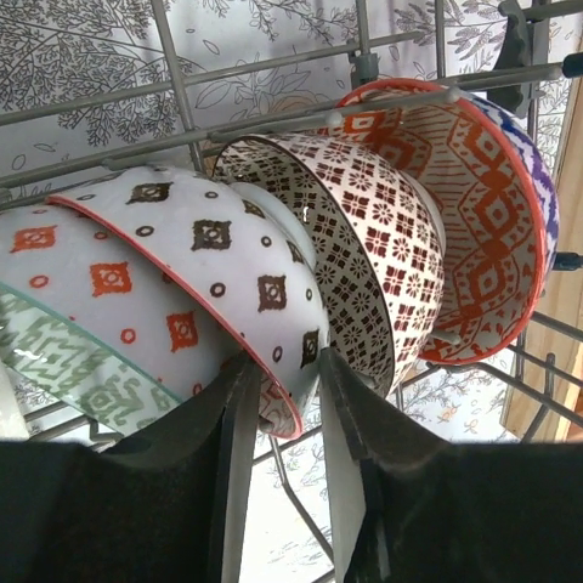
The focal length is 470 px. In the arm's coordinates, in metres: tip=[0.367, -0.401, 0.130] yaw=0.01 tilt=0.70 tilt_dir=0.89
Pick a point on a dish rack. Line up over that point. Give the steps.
Dish rack: pixel (532, 67)
Going straight down, the gripper lands at: (287, 356)
Gap right in the image: about 0.119 m
Gap up in the image: about 0.092 m
Image right, in the arm's axes = (cos(yaw), sin(yaw)) = (cos(0.01), sin(0.01)) = (1.000, 0.010)
Image up, in the arm's axes = (-sin(yaw), cos(yaw)) = (-0.010, 1.000)
Move = gap right * image right + gap up * image up = 0.119 * (1.000, 0.010) + 0.092 * (-0.010, 1.000) = (0.118, 0.093) m
Target = tip + move = (0.367, -0.401) + (0.118, 0.093) = (0.485, -0.308) m
Distance to move = sqrt(0.118^2 + 0.093^2) = 0.150 m
Lined up before moving (within 0.02 m)? 0.150 >= 0.02, so no
